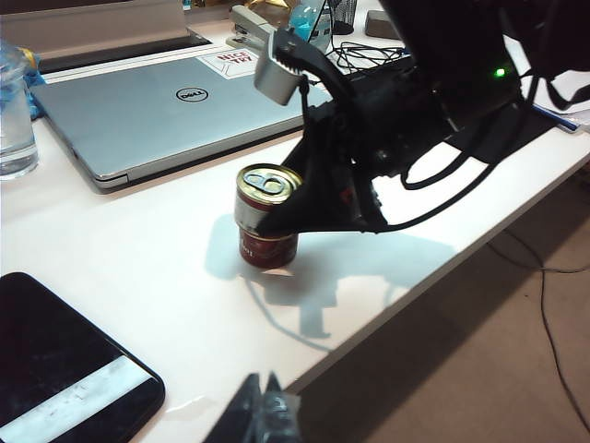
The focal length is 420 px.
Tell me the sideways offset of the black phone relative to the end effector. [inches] Something like 5.3 in to the left.
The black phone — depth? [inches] 10.3 in, roughly.
